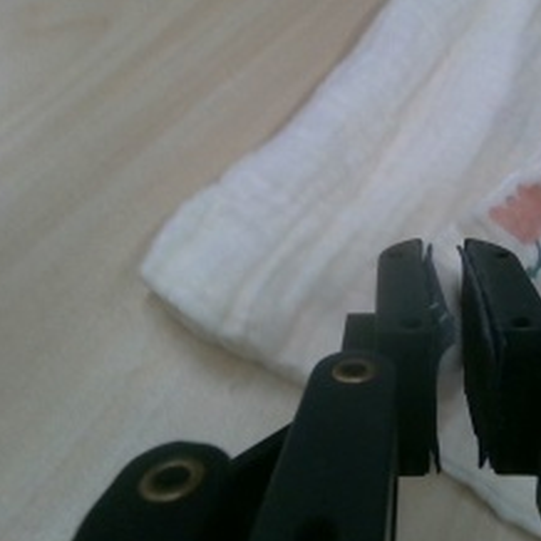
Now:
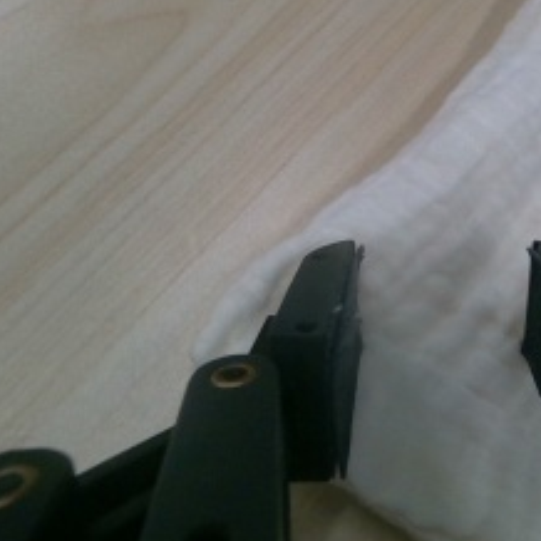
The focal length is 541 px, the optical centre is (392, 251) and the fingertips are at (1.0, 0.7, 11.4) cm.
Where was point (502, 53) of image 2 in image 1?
[357, 54]
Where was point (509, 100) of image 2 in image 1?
[361, 84]
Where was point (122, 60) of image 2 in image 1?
[59, 52]
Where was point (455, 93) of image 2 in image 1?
[323, 86]
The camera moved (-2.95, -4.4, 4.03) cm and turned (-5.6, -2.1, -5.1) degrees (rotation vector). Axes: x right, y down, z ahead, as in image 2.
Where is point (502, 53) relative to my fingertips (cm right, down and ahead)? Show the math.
Same point in image 1: (357, 54)
Lens distortion: small
Without the rotation = (357, 54) rotated by (5.6, 2.1, 5.1) degrees = (397, -10)
Parallax in x = 397 − 502 = -105 px
Pixels from centre = 397 − 392 = 5 px
Depth = (focal length × move right − pixels from centre × move ahead) / parallax = (541 × (-2.95) − 5 × 4.03) / (-105) = (-1595.95 − 20.15) / (-105) = -1616.1 / (-105) = 15.4 cm
Right of the camera = (x − centre x) × depth / focal length = (502 − 392) × 15.4 / 541 = 3.1 cm
Down from the camera = (y − centre y) × depth / focal length = (53 − 251) × 15.4 / 541 = -5.6 cm
Offset = (right, down, depth) − fingertips = (3.1, -5.6, 15.4) − (1.0, 0.7, 11.4) = (2.1, -6.3, 4.0) cm
Between the fingers? no
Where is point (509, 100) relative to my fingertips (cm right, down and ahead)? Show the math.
Same point in image 1: (361, 84)
Lens distortion: small
Without the rotation = (361, 84) rotated by (5.6, 2.1, 5.1) degrees = (398, 23)
Parallax in x = 398 − 509 = -111 px
Pixels from centre = 398 − 392 = 6 px
Depth = (focal length × move right − pixels from centre × move ahead) / parallax = (541 × (-2.95) − 6 × 4.03) / (-111) = (-1595.95 − 24.18) / (-111) = -1620.13 / (-111) = 14.6 cm
Right of the camera = (x − centre x) × depth / focal length = (509 − 392) × 14.6 / 541 = 3.2 cm
Down from the camera = (y − centre y) × depth / focal length = (100 − 251) × 14.6 / 541 = -4.1 cm
Offset = (right, down, depth) − fingertips = (3.2, -4.1, 14.6) − (1.0, 0.7, 11.4) = (2.2, -4.8, 3.2) cm
Between the fingers? no
